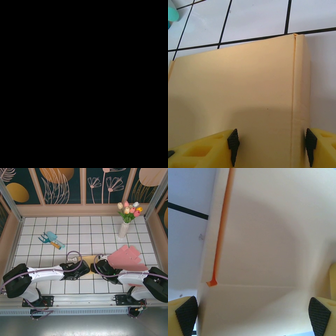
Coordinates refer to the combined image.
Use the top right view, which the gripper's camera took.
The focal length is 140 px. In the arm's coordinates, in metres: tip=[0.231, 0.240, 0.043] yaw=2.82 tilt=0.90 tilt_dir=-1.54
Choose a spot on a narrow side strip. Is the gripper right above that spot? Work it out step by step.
Narrow side strip: pixel (301, 87)
Spot straight below the gripper: (271, 136)
Gap right in the picture ≈ 0.022 m
Gap up in the picture ≈ 0.032 m
Picture right, in the arm's axes = (cos(yaw), sin(yaw)) = (cos(2.82), sin(2.82)) = (-0.949, 0.316)
Picture up, in the arm's axes = (-sin(yaw), cos(yaw)) = (-0.316, -0.949)
Move = gap right * picture right + gap up * picture up = 0.022 * (-0.949, 0.316) + 0.032 * (-0.316, -0.949) = (-0.031, -0.023) m
New position = tip + move = (0.231, 0.240) + (-0.031, -0.023) = (0.200, 0.217) m
Distance to move = sqrt((-0.031)^2 + (-0.023)^2) = 0.039 m
Lined up (within 0.02 m)? 0.039 >= 0.02, so no
